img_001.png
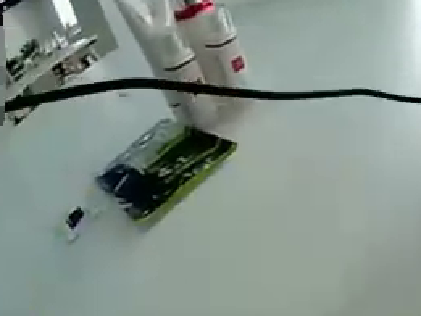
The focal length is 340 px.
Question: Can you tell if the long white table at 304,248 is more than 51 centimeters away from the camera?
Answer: no

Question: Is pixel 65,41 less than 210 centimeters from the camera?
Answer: no

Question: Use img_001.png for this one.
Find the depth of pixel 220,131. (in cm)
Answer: 36.5 centimeters

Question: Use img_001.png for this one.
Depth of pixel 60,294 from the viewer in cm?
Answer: 27.2 centimeters

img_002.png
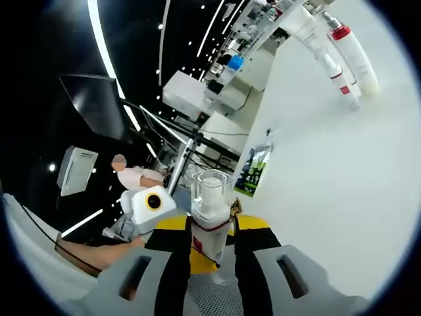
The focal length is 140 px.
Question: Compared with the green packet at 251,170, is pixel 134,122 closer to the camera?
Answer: no

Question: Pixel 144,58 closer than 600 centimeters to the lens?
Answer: yes

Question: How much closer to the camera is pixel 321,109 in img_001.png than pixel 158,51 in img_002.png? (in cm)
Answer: 233.1 centimeters

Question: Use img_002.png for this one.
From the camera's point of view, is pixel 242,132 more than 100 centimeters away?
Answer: yes

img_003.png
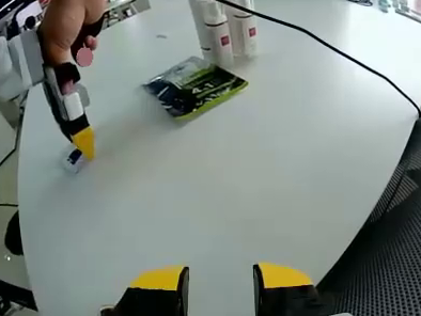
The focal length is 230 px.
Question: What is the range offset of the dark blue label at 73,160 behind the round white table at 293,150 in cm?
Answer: 6.1 centimeters

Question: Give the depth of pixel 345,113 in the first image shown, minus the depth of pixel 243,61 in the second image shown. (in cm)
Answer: -220.7 centimeters

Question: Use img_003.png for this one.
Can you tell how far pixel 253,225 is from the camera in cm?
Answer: 18.2 centimeters

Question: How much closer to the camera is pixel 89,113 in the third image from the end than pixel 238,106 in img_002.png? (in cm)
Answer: 299.2 centimeters

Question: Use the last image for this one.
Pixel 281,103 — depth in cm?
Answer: 27.3 centimeters

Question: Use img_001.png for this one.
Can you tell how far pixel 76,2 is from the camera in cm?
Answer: 271.0 centimeters

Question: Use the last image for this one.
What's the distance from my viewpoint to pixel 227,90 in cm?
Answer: 30.6 centimeters

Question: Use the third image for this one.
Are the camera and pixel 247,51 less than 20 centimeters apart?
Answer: no

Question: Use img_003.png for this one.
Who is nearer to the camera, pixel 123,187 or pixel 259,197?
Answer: pixel 259,197

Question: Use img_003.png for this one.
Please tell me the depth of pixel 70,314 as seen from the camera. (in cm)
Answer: 14.8 centimeters

